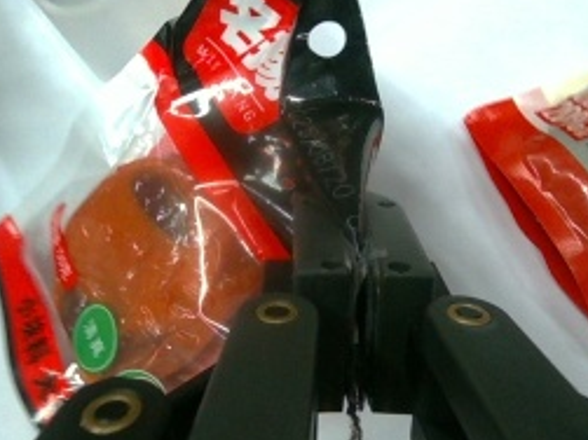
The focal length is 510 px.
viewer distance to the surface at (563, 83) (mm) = 183
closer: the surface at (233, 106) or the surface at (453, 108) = surface at (233, 106)
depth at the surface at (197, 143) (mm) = 113
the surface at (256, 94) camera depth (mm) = 108
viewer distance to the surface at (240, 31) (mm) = 109
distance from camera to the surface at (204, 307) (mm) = 98
